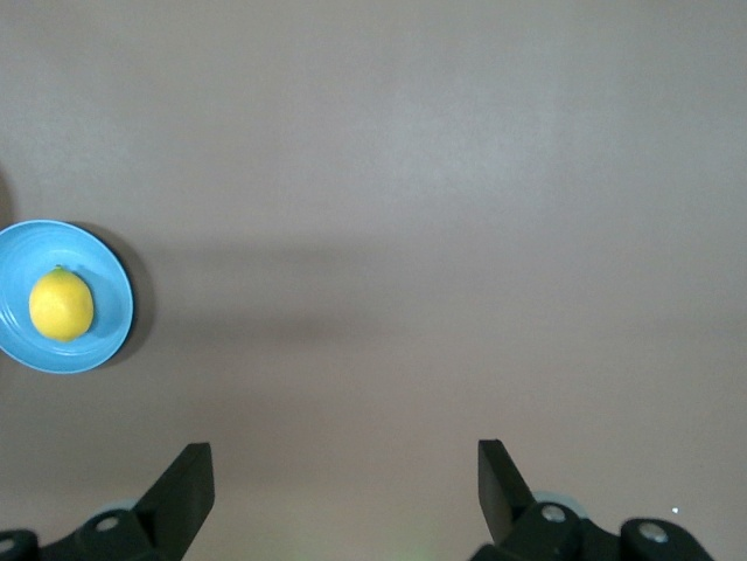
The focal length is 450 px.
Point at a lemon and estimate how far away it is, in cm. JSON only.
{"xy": [61, 303], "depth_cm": 53.8}
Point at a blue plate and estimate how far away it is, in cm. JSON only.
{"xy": [35, 246], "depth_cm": 56.9}
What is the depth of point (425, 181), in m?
0.559
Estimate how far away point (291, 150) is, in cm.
55.2
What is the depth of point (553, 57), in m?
0.528
